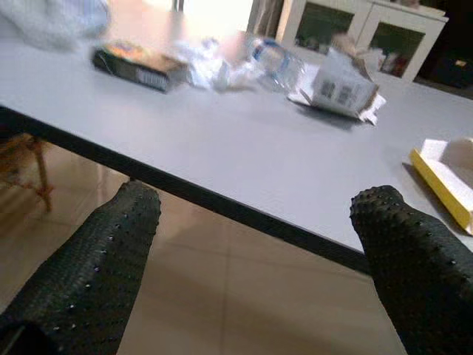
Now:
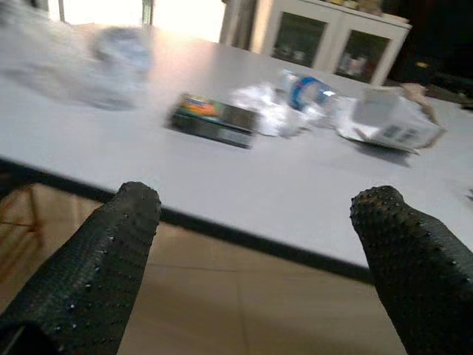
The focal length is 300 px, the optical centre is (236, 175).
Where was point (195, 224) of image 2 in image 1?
[53, 132]
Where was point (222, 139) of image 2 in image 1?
[141, 82]
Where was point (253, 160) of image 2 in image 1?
[158, 98]
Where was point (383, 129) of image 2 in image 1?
[320, 87]
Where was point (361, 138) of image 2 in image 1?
[307, 101]
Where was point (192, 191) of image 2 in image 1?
[67, 109]
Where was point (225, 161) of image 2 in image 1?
[125, 95]
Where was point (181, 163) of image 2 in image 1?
[77, 90]
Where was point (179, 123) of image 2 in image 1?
[99, 63]
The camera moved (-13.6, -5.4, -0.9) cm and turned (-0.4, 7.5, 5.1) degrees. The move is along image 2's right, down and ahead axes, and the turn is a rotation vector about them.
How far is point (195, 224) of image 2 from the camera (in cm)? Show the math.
Match in image 1: (53, 132)
Lens distortion: small
Without the rotation = (53, 132) rotated by (0.4, -7.5, -5.1) degrees = (-10, 145)
Disparity in x = -10 - 195 = -205 px
Pixels from centre = -10 - 236 = -246 px
Depth = (focal length × move right - pixels from centre × move ahead) / disparity = (300 × (-13.6) - (-246) × (-0.9)) / (-205) = (-4080 - 221.4) / (-205) = -4301.4 / (-205) = 21.0 cm
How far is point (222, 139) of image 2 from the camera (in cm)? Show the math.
Match in image 1: (141, 82)
Lens distortion: small
Without the rotation = (141, 82) rotated by (0.4, -7.5, -5.1) degrees = (87, 86)
Disparity in x = 87 - 222 = -135 px
Pixels from centre = 87 - 236 = -149 px
Depth = (focal length × move right - pixels from centre × move ahead) / disparity = (300 × (-13.6) - (-149) × (-0.9)) / (-135) = (-4080 - 134.1) / (-135) = -4214.1 / (-135) = 31.2 cm
